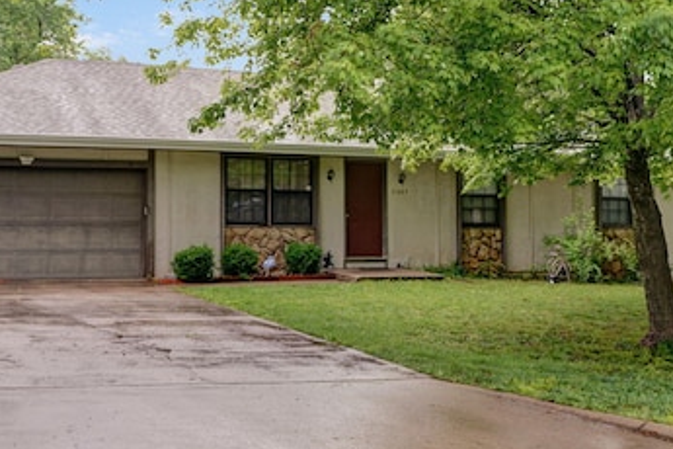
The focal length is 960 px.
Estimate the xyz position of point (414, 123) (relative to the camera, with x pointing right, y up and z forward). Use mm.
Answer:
(768, 989, 9432)

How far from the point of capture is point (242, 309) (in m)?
14.1

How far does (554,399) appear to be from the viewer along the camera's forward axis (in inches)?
324

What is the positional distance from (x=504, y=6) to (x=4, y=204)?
11604 millimetres

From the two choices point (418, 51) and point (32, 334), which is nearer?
point (418, 51)

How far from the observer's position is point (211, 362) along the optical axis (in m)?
9.71

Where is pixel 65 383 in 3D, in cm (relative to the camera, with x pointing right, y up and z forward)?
(-234, -137, 838)

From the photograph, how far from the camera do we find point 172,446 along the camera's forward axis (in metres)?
6.35

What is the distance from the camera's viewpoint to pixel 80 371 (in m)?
8.95

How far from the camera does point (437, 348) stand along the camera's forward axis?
429 inches

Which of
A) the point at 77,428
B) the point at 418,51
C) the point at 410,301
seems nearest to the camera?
the point at 77,428

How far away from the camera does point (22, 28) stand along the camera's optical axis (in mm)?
31268

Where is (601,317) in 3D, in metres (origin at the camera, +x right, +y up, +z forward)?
(3.96, -1.38, 14.38)

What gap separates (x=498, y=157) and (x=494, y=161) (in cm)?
17

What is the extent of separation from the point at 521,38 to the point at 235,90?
3.80 m

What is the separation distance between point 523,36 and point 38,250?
11.9 meters

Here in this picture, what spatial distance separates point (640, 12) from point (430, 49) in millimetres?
1772

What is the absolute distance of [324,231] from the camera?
64.1 ft

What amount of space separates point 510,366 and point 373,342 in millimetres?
1869

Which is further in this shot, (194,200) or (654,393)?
(194,200)

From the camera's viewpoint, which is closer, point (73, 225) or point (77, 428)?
point (77, 428)

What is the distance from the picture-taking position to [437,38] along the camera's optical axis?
8.76m

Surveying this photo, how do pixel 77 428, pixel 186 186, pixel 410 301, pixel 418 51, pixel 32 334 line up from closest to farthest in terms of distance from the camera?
pixel 77 428 < pixel 418 51 < pixel 32 334 < pixel 410 301 < pixel 186 186
